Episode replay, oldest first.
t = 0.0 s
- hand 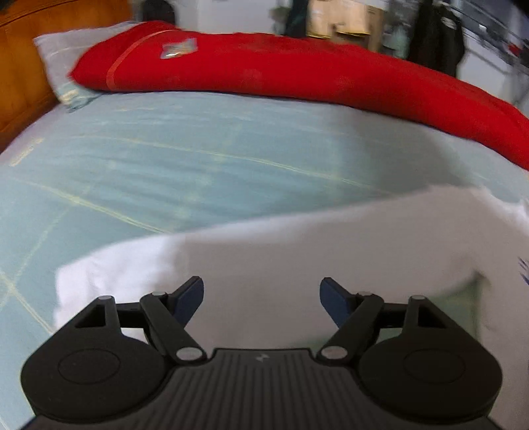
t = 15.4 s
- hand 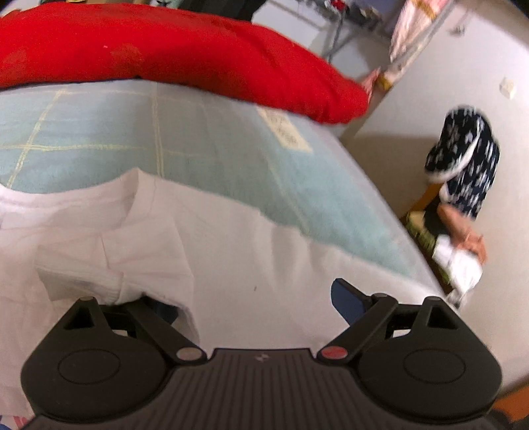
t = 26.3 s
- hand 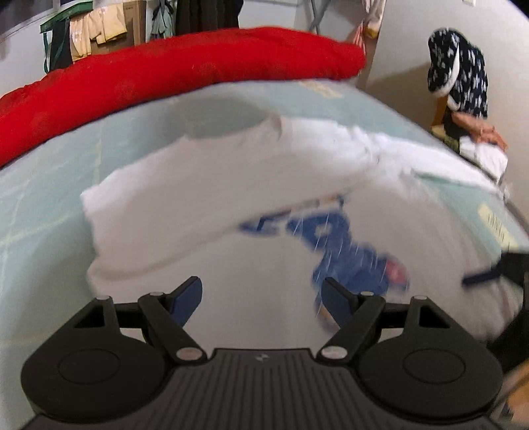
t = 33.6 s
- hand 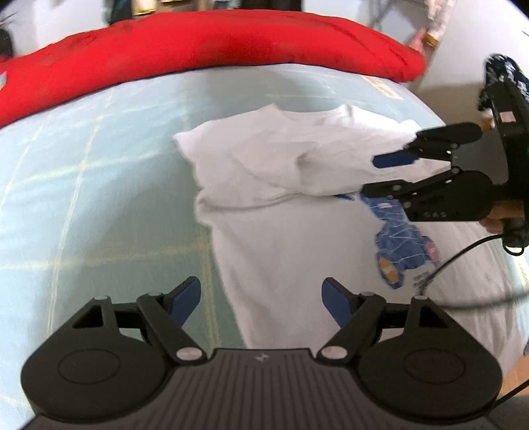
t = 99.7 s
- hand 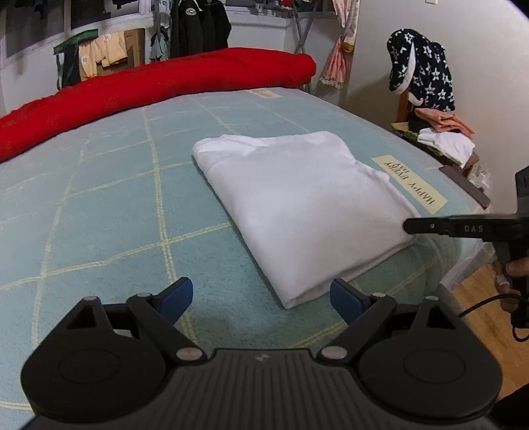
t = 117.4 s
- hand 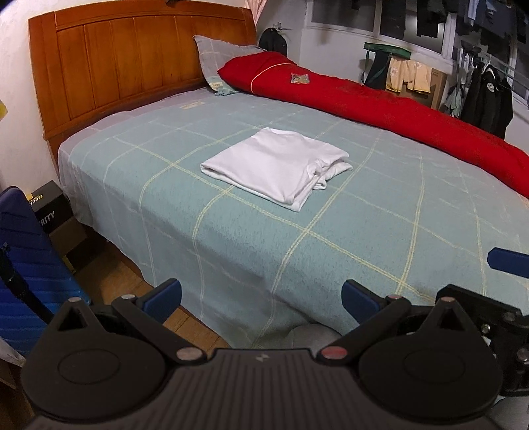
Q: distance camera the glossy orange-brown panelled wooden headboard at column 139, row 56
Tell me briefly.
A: That's 30.9 inches.
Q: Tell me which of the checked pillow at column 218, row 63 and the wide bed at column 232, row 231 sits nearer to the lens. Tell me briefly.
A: The wide bed is nearer.
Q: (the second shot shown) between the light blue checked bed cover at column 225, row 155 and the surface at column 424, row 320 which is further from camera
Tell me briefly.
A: The light blue checked bed cover at column 225, row 155 sits farther back.
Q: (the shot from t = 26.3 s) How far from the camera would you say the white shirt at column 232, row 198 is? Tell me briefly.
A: It's 9.6 inches away.
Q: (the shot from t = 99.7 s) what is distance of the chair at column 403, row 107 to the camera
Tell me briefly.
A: It's 38.6 inches away.
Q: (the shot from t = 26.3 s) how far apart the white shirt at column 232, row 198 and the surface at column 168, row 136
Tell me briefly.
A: approx 7.5 inches
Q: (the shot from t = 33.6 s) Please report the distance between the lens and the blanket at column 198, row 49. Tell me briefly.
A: Its depth is about 16.6 inches.
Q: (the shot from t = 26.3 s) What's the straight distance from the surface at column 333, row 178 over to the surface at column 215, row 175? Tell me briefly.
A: About 5.4 inches apart.
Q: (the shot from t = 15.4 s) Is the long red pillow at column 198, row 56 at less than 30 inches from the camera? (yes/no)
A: yes
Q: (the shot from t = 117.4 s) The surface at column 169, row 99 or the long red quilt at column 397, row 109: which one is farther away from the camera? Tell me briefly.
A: I think the surface at column 169, row 99.
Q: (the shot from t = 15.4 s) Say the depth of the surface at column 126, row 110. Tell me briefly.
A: The depth is 10.0 inches.
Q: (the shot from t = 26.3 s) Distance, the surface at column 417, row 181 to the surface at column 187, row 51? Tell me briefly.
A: Estimated: 21.4 inches.
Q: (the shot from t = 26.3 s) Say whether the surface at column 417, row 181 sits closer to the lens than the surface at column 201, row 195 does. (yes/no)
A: no
